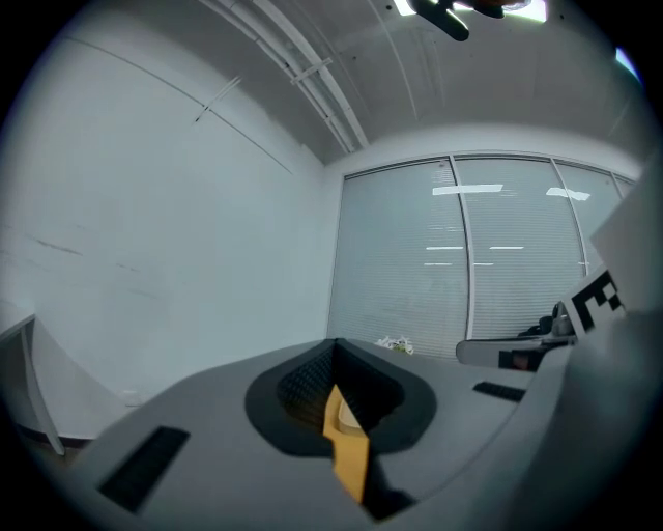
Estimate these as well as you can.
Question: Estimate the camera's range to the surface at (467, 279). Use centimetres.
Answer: 86.8 cm

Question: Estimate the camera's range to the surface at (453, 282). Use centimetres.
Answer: 91.5 cm

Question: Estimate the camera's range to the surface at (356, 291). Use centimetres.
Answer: 123.8 cm

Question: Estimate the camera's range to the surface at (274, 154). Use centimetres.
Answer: 107.2 cm

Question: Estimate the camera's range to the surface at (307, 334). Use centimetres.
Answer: 132.5 cm

